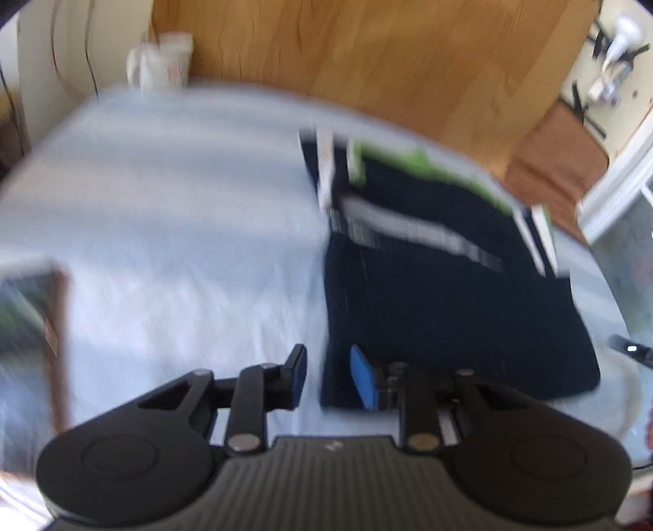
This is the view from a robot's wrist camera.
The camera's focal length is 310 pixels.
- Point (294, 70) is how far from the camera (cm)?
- approx. 42.2 centimetres
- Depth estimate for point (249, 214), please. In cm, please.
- approx. 25.1 centimetres
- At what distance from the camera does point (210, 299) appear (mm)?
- approx. 197 millimetres
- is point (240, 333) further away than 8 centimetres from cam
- yes
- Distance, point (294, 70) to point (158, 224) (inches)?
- approx. 14.9 inches
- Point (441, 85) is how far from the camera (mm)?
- approx. 444 millimetres
